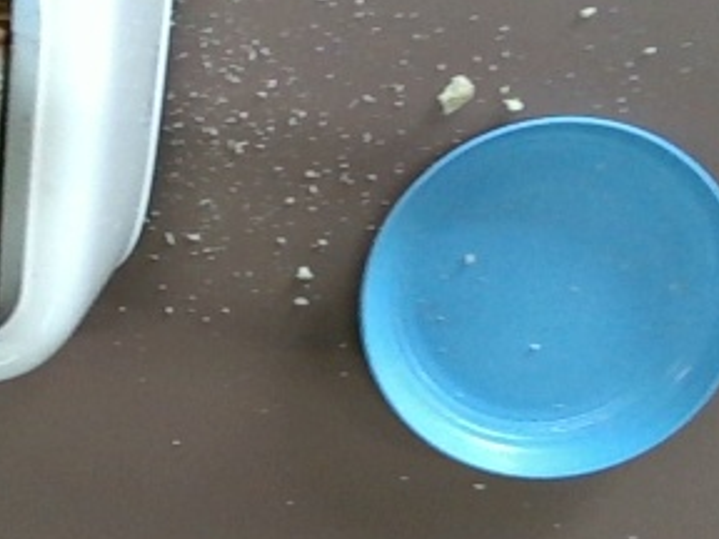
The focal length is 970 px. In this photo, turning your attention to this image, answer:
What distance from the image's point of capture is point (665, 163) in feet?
1.613

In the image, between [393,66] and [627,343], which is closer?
[393,66]

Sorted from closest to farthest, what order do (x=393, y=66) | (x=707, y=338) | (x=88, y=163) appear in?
(x=88, y=163), (x=393, y=66), (x=707, y=338)

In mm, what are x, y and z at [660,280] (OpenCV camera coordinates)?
(155, 6, 522)

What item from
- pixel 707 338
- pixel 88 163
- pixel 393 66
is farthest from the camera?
pixel 707 338

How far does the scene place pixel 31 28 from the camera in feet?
1.038

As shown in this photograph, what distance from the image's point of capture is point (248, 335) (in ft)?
1.731

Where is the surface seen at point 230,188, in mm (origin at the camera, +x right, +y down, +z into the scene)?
(-68, -42, 501)

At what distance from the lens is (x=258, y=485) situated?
55.8 centimetres

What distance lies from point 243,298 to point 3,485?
184 mm

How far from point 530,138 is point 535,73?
3.5cm

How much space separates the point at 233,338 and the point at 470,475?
15.8 centimetres

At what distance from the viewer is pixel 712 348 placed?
525mm

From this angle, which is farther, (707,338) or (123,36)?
(707,338)

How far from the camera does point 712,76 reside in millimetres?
499

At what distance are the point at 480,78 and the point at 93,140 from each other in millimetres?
223

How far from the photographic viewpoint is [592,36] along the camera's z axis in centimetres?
48.9

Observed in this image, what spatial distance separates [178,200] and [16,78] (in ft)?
0.597

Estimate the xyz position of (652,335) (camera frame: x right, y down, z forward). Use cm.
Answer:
(15.4, 3.5, 53.2)

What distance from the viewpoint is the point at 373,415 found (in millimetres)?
548

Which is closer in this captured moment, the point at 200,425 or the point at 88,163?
the point at 88,163

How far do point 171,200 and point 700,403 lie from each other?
297mm

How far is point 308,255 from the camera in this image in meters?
0.515
